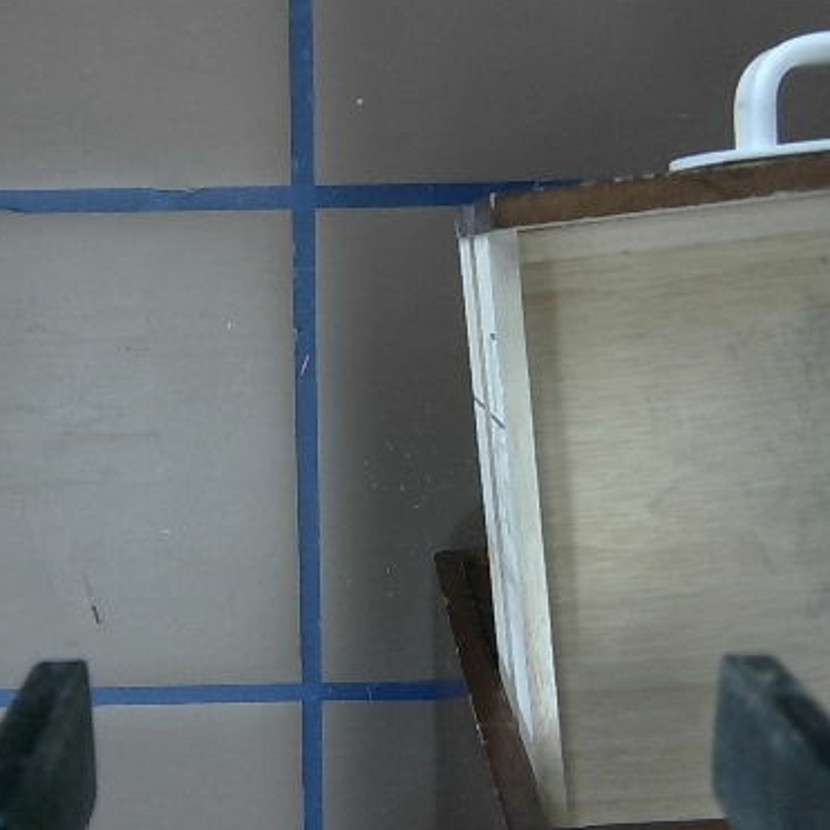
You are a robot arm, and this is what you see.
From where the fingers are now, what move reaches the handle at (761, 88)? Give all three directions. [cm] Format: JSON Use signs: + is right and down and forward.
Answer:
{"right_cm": 10.8, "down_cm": -10.1, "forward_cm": 16.5}
